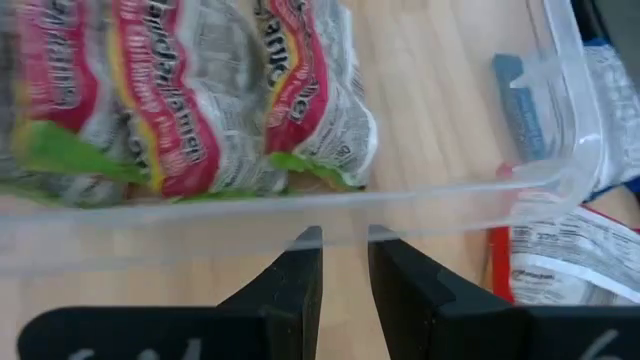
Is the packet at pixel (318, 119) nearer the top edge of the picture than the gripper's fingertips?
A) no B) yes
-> B) yes
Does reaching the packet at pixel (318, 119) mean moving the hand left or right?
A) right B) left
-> B) left
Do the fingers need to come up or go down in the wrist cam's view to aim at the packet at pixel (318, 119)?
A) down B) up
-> B) up
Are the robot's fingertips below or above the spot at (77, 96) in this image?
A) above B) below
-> B) below
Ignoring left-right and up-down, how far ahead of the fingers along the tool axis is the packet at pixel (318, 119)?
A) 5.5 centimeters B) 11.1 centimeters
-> A) 5.5 centimeters
